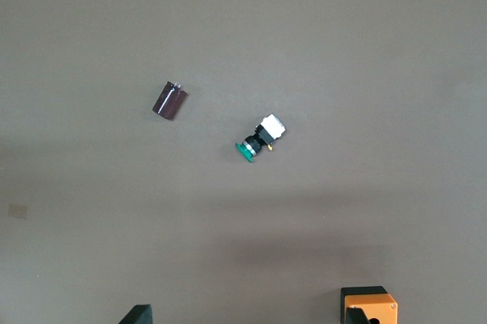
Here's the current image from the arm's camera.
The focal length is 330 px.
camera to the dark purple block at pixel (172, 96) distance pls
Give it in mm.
About 494 mm.
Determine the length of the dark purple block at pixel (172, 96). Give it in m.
About 0.053 m.
